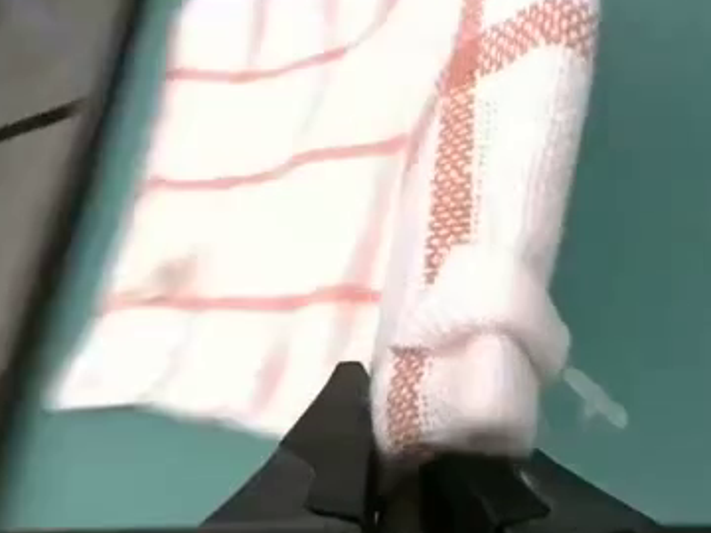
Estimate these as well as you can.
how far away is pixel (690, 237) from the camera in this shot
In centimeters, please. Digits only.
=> 21
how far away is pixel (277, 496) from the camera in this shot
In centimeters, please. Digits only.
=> 6
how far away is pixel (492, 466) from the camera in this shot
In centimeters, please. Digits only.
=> 7
